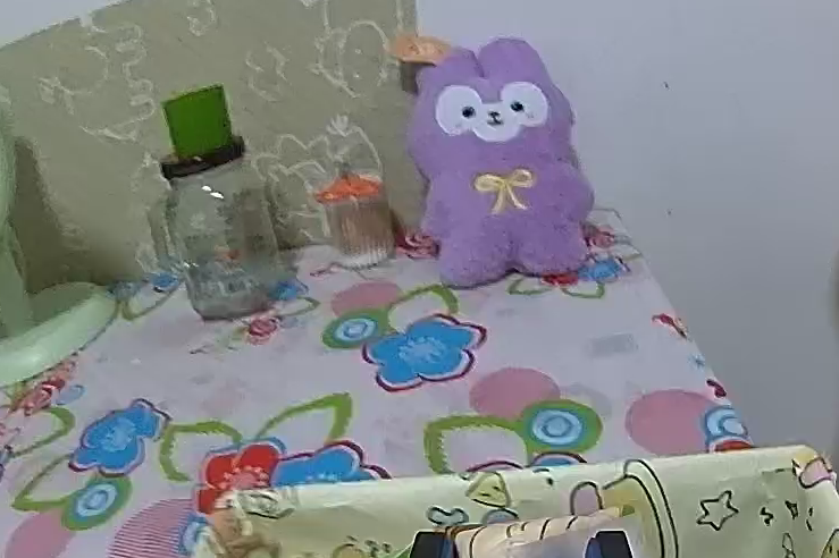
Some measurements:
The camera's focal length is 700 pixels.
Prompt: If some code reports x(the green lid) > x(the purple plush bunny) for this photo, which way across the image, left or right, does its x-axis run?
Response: left

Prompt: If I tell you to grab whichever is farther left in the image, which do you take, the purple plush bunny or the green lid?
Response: the green lid

